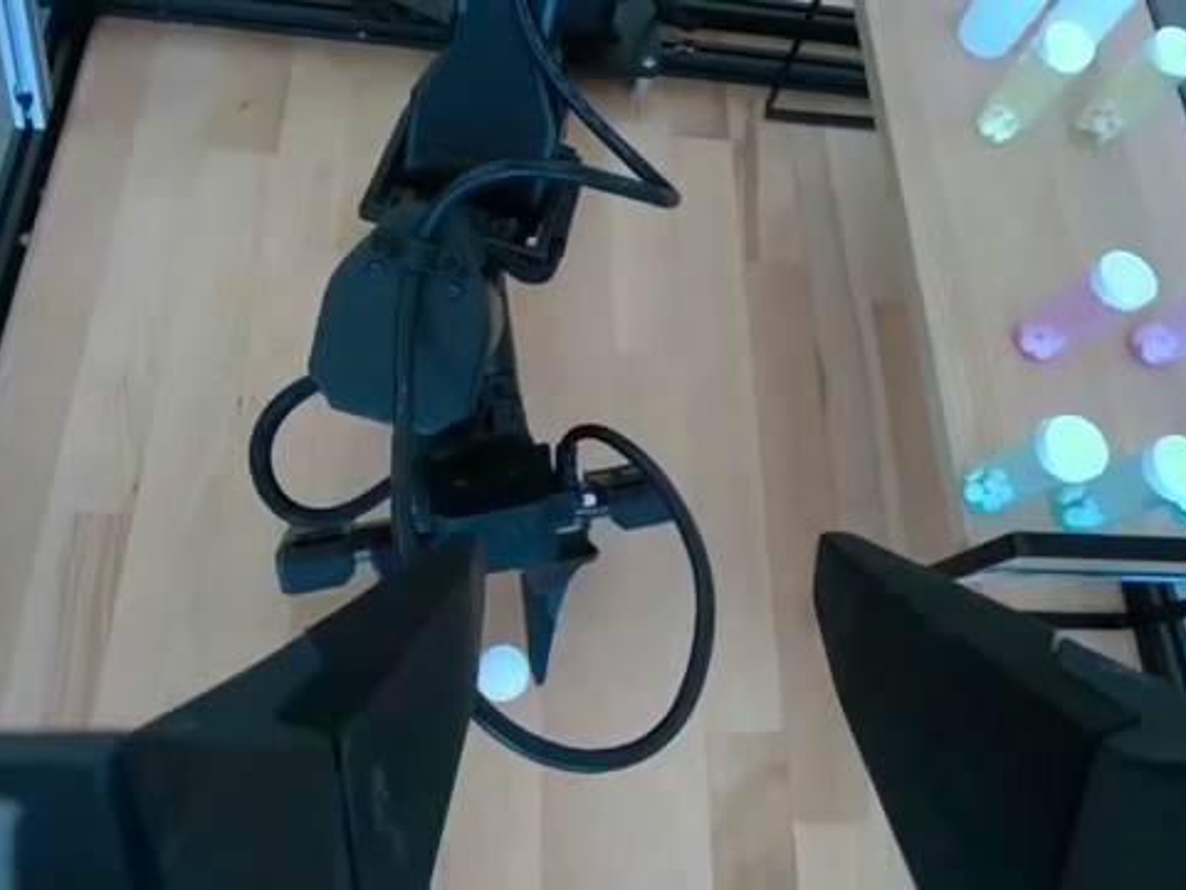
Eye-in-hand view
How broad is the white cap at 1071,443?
Close to 2.8 cm.
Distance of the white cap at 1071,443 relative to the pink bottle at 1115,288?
roughly 8.5 cm
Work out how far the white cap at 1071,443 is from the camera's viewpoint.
31.3 cm.
